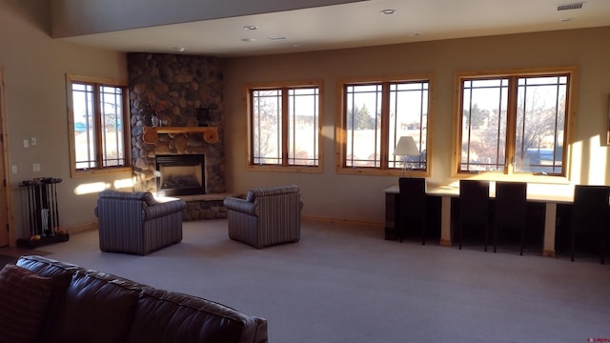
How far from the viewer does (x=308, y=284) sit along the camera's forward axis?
4.48 metres

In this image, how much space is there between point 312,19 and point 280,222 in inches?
104

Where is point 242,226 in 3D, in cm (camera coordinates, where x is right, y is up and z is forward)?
(-86, -76, 601)

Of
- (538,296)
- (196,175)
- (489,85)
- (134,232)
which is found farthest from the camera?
(196,175)

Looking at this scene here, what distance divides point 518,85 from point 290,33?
3.41 meters

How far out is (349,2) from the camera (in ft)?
14.9

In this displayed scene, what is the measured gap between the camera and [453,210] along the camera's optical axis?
6.35m

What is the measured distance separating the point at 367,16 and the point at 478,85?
8.18ft

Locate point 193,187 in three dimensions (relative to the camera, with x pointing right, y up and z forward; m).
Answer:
(-2.09, -0.29, 8.08)

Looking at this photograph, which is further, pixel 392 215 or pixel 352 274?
pixel 392 215

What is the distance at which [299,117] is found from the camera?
788cm

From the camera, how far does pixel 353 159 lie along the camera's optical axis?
296 inches

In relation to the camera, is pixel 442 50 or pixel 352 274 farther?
pixel 442 50

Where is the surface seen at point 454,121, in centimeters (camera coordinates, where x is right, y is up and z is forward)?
(230, 77, 668)

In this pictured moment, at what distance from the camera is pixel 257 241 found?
5762 millimetres

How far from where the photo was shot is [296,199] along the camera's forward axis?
6.04 m

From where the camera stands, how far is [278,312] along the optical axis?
149 inches

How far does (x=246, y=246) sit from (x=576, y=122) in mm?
4869

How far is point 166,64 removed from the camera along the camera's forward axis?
302 inches

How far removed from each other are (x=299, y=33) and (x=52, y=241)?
14.9ft

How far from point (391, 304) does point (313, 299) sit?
721mm

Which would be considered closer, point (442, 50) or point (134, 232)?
point (134, 232)

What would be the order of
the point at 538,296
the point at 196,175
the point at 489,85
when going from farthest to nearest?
the point at 196,175
the point at 489,85
the point at 538,296
